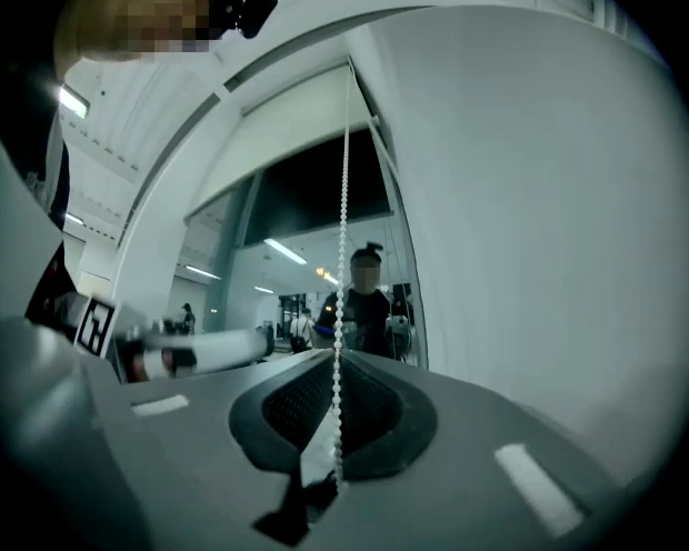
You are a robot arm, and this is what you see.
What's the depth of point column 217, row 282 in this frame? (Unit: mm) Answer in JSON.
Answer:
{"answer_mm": 671}
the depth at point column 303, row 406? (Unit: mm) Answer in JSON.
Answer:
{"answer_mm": 76}
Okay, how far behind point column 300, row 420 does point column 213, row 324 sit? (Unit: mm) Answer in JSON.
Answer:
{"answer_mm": 549}
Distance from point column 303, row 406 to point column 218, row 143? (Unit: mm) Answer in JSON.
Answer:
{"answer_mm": 1081}
